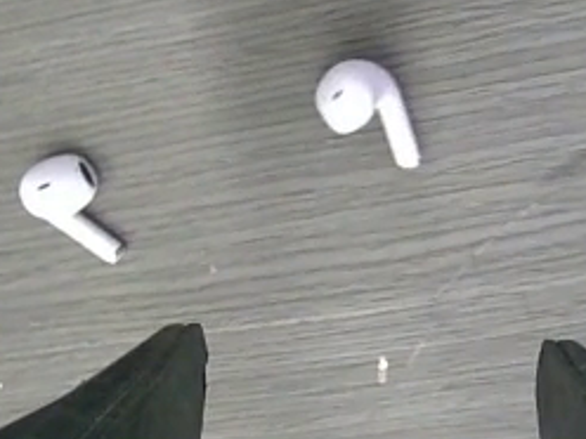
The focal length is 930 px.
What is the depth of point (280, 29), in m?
0.218
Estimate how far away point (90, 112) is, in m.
0.228
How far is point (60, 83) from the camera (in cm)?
22.6
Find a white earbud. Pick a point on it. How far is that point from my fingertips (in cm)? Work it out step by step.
Where the fingertips would meet: at (366, 358), depth: about 14.9 cm
White earbud: at (357, 88), depth: about 21.3 cm
Forward = object depth - fingertip depth = 21.3 - 14.9 = 6.4 cm
Right of the fingertips: about -0.3 cm
Down from the fingertips: about -5.4 cm
Straight-line distance = sqrt(forward^2 + right^2 + down^2) = sqrt(6.4^2 + (-0.3)^2 + (-5.4)^2) = 8.4 cm
